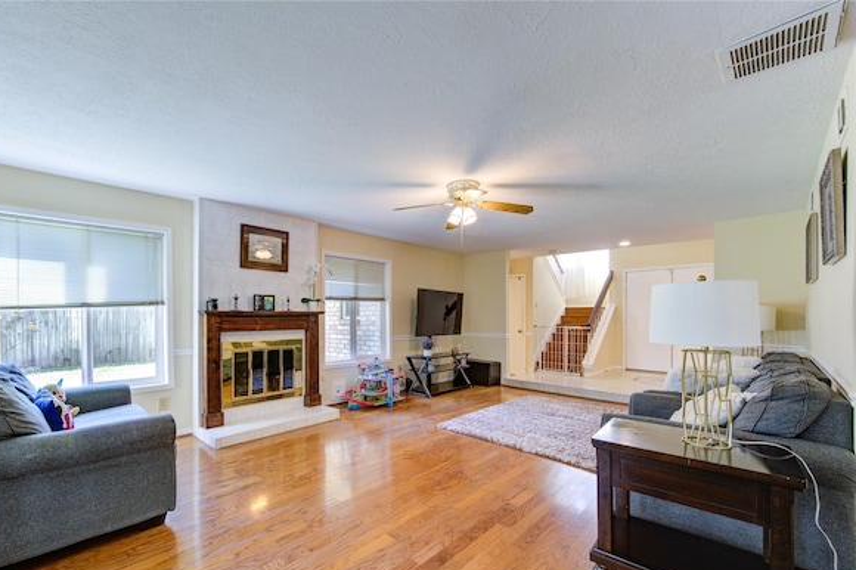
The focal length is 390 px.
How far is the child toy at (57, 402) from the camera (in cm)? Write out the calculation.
Endpoints: (45, 386), (70, 429)
True span ~ 30.3 cm
Span in pixels = sqrt((70 - 45)**2 + (429 - 386)**2) = 50 px
Depth = focal length * true span / span in pixels = 390 * 30.3 / 50 = 236.3 cm
